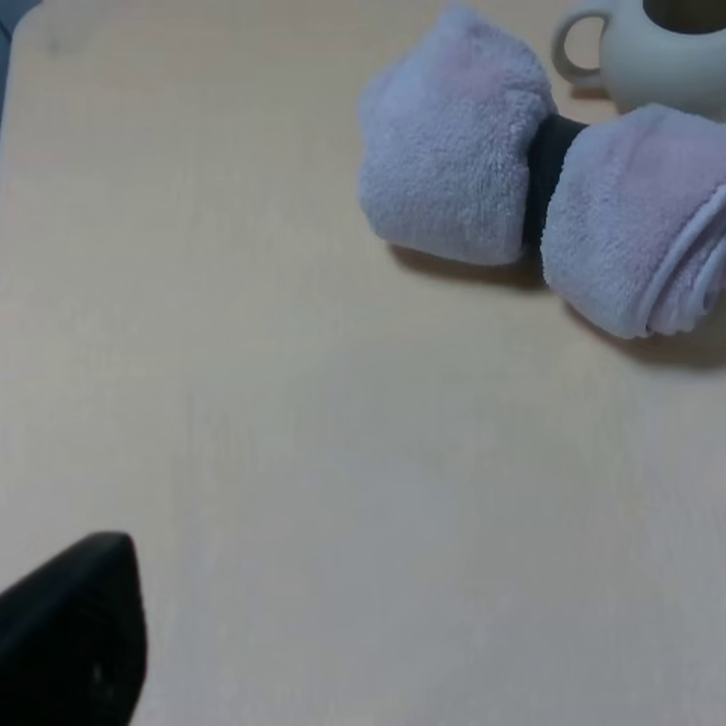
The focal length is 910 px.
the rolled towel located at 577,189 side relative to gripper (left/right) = right
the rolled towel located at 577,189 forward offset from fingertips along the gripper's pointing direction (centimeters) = 27
